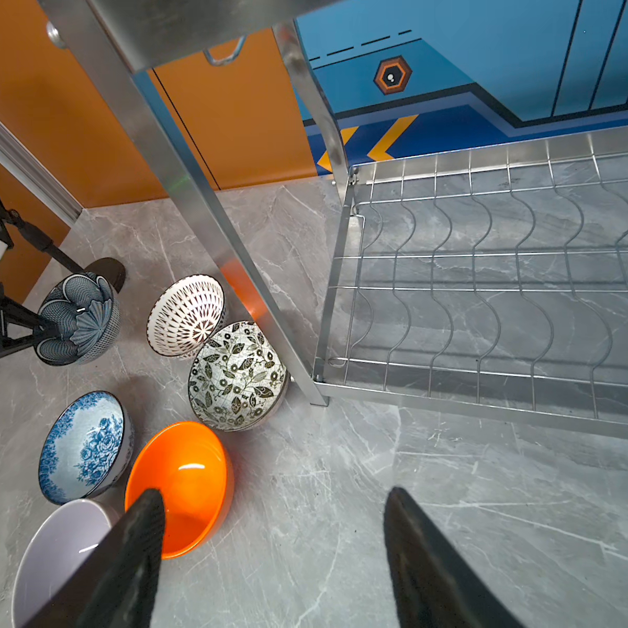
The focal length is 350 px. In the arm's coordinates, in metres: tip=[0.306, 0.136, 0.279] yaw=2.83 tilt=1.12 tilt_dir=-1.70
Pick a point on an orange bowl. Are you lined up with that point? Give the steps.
Orange bowl: pixel (184, 478)
Going straight down, the gripper lands at: (388, 557)
Error right in the image: about -0.195 m
Error up in the image: about 0.066 m
Image right, in the arm's axes = (cos(yaw), sin(yaw)) = (cos(2.83), sin(2.83)) = (-0.952, 0.307)
Image up, in the arm's axes = (-sin(yaw), cos(yaw)) = (-0.307, -0.952)
Move = error right * image right + error up * image up = -0.195 * (-0.952, 0.307) + 0.066 * (-0.307, -0.952) = (0.165, -0.123) m
Target = tip + move = (0.306, 0.136) + (0.165, -0.123) = (0.471, 0.013) m
Length of the move = sqrt(0.165^2 + (-0.123)^2) = 0.206 m
Lined up (within 0.02 m)? 0.206 >= 0.02, so no
